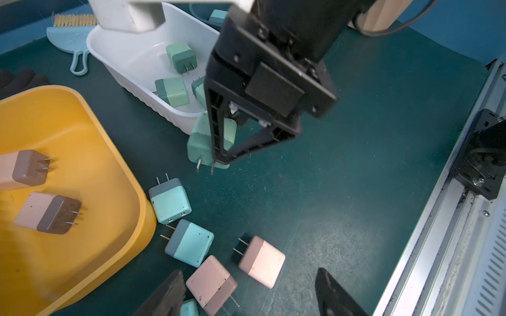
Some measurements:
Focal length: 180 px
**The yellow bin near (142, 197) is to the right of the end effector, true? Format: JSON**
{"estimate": false}

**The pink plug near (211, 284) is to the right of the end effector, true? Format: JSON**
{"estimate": false}

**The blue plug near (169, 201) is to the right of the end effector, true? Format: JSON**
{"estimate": false}

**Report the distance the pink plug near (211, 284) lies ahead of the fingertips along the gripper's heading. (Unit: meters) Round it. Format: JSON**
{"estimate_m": 0.06}

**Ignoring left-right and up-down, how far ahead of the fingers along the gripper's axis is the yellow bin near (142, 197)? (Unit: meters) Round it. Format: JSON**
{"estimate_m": 0.09}

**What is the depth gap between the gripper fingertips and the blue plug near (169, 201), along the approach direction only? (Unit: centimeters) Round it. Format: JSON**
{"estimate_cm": 12}

